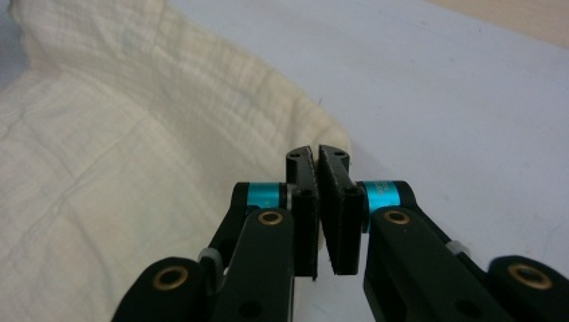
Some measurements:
<question>How far off is the hem @ 321,134 from whoever took this picture, in millimeters? Format: JSON</question>
<answer>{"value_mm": 149}</answer>
<question>Which is nearest the camera out of the point at 251,133 and the point at 321,299? Format: JSON</question>
<answer>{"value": "point at 321,299"}</answer>
<question>Now find how far the hem @ 321,134 is from the point at 356,185. Measure in millimeters. Format: JSON</question>
<answer>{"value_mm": 71}</answer>
<question>How far would I have to move to get from the point at 58,126 to the point at 321,299 in a straight line, in millimeters? Format: JSON</question>
<answer>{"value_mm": 215}</answer>
<question>how far is the point at 266,200 from the point at 509,30 in real life
Measure in millimeters. Format: JSON</question>
<answer>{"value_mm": 202}</answer>
<question>distance camera the point at 509,30
Measure in millimeters. Format: JSON</question>
<answer>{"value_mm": 184}</answer>
<question>Pick the farther one: the point at 356,185 or the point at 58,126. Format: JSON</question>
<answer>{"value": "point at 58,126"}</answer>
<question>When you look at this photo, can you tell me which of the two, the point at 266,200 or the point at 473,232, is positioned farther away from the camera that took it? Format: JSON</question>
<answer>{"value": "point at 473,232"}</answer>
